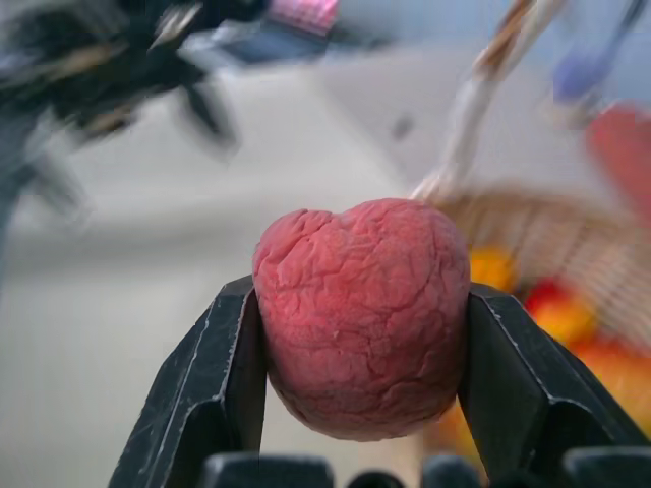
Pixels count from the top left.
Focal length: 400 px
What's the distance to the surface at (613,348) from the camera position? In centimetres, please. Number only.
22.4
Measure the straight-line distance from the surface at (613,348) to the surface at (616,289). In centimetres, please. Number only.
5.3
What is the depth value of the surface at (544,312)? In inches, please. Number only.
10.1
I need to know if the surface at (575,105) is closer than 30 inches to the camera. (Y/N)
Y.
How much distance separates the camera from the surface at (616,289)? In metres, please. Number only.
0.259
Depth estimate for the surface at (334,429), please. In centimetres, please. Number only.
8.1
